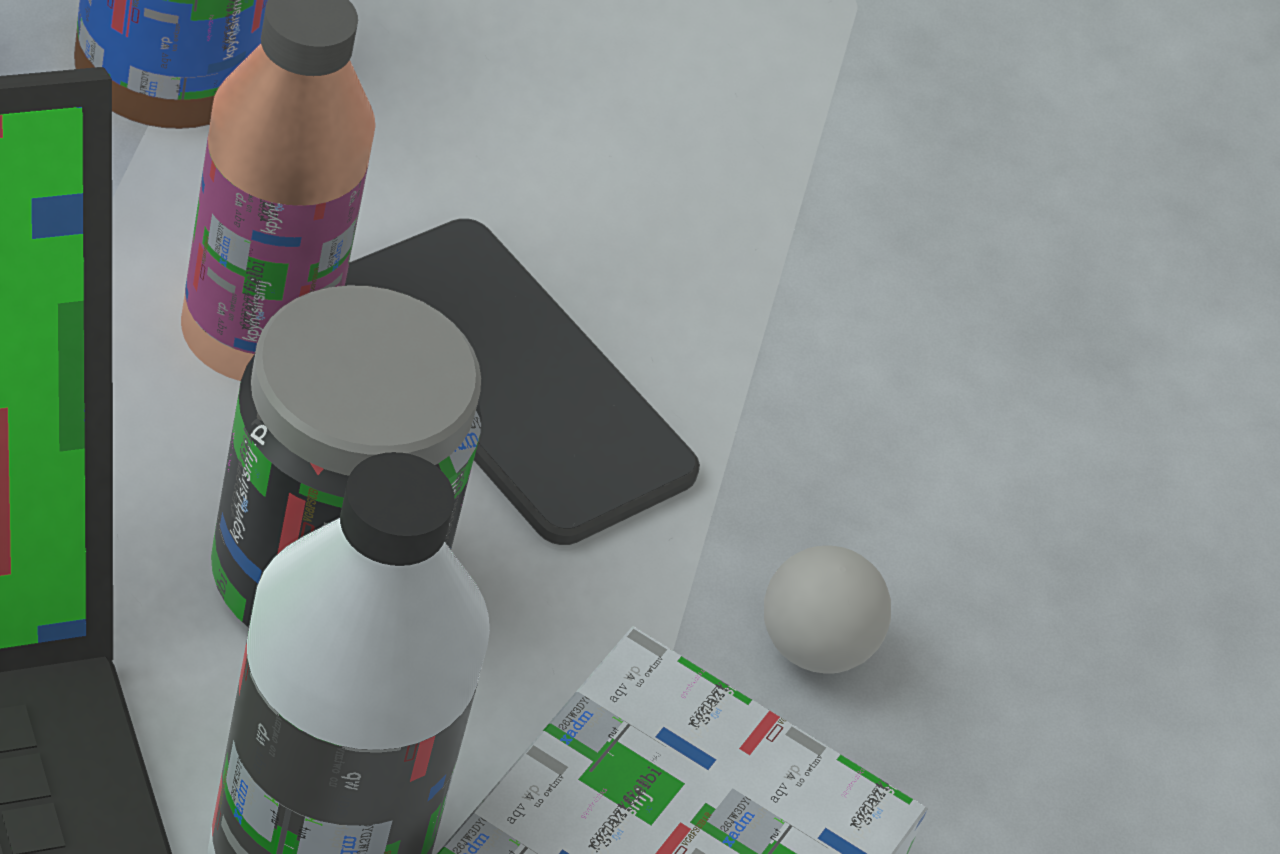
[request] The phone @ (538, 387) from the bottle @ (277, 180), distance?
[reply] 13.7 cm
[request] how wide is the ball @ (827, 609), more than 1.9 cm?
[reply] yes
